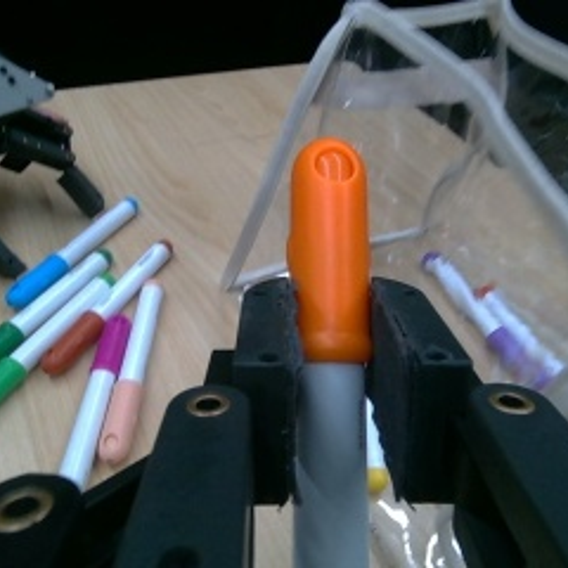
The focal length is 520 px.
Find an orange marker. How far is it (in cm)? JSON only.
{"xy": [327, 254], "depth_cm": 11.4}
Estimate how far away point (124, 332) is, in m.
0.325
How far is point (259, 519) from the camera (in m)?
0.268
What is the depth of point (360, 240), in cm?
12.1
